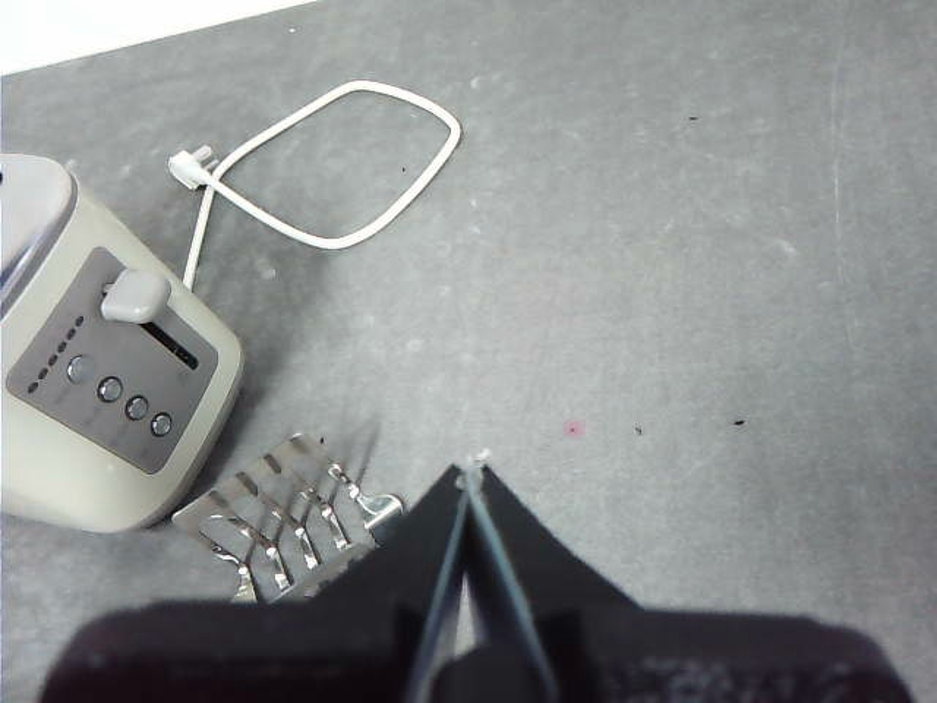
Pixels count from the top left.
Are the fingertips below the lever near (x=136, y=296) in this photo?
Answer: yes
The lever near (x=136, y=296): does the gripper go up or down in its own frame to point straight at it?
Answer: down
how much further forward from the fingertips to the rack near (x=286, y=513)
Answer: 8.1 inches
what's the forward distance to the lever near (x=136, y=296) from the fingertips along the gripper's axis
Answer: 7.8 inches
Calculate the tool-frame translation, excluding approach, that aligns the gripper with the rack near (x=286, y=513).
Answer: left by 4.4 inches; down by 6.0 inches
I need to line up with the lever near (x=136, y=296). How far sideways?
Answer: left by 6.6 inches
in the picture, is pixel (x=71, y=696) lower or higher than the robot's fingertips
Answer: lower
